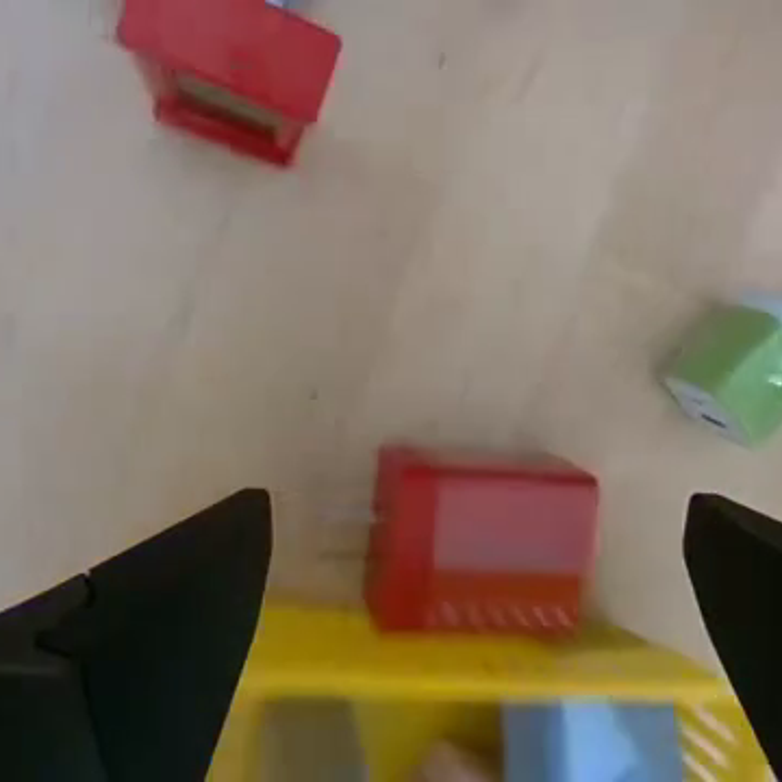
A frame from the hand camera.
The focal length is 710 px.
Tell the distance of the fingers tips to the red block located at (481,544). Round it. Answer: It's 7 cm.
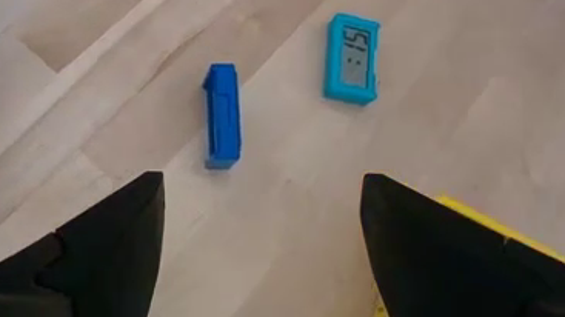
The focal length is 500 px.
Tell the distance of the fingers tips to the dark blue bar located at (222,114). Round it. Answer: It's 21 cm.
